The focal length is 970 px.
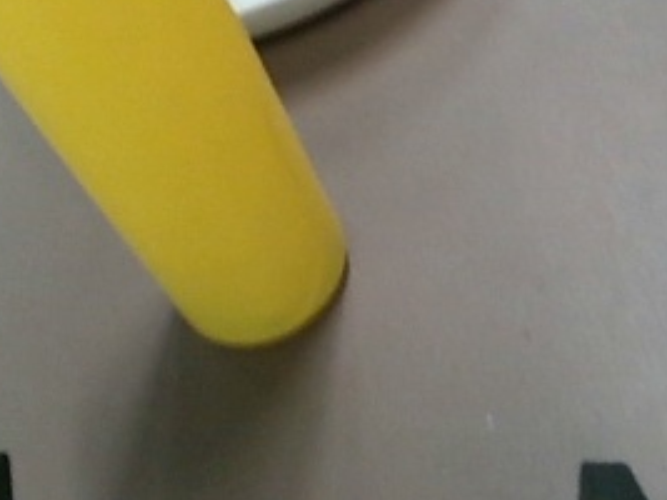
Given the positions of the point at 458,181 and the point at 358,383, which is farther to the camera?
the point at 458,181

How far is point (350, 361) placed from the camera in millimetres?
237

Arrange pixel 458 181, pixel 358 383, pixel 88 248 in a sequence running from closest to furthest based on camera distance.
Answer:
pixel 358 383, pixel 458 181, pixel 88 248

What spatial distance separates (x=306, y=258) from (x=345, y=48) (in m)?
0.10

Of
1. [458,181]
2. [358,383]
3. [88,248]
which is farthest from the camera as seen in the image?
[88,248]

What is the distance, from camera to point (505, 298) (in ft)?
0.77

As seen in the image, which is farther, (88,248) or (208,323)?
(88,248)

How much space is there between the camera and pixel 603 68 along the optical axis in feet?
0.87

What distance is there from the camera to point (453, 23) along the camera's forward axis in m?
0.29

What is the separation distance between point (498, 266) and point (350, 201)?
4.8cm

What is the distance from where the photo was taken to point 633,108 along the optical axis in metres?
0.25

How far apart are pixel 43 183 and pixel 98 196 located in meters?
0.11

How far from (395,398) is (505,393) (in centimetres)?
2.5

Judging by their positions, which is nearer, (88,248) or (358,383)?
(358,383)

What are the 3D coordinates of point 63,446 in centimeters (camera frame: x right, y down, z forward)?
(-6.7, 4.8, 25.0)

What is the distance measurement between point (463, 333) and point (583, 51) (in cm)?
9.4

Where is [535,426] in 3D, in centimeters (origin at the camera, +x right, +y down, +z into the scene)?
(4.4, 3.8, 21.4)

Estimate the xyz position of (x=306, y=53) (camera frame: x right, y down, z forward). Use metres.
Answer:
(-0.009, -0.063, 0.305)

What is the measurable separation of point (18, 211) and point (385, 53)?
0.407 feet

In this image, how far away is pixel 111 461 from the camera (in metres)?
0.24

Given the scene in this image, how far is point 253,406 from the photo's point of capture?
0.783 ft

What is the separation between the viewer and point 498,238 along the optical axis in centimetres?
24.4

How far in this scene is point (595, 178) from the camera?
24.4cm
